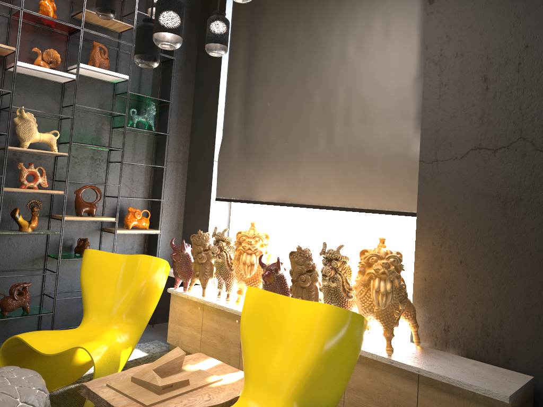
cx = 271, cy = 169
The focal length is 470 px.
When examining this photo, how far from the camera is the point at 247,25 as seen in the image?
4.64 m

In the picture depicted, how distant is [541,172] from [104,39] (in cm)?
392

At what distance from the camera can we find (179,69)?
4.99m

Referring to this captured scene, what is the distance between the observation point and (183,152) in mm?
5033

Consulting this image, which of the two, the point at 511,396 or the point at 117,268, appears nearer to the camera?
the point at 511,396

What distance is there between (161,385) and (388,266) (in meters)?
1.35

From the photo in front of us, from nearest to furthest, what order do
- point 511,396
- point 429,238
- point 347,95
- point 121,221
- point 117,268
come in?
point 511,396
point 429,238
point 117,268
point 347,95
point 121,221

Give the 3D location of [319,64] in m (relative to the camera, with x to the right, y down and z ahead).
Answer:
(0.40, -0.89, 3.95)

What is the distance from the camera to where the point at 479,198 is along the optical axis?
2.73m

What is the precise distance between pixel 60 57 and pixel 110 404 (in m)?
3.15

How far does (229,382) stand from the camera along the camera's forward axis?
2643mm

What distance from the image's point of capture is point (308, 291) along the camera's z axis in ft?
9.92

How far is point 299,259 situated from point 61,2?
3.22m

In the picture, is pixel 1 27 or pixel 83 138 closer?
pixel 1 27

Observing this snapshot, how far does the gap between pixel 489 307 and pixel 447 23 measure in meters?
1.74

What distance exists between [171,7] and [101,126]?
2916 mm

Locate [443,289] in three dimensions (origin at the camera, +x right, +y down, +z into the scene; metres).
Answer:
(1.03, 0.72, 2.83)

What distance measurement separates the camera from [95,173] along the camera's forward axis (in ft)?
14.8

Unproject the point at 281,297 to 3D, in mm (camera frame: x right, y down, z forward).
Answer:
(49, 643, 2354)

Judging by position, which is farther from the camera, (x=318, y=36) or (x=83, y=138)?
(x=83, y=138)

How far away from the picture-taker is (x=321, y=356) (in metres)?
2.07

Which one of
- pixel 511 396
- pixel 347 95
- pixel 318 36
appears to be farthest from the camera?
pixel 318 36

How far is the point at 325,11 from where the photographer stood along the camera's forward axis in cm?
396
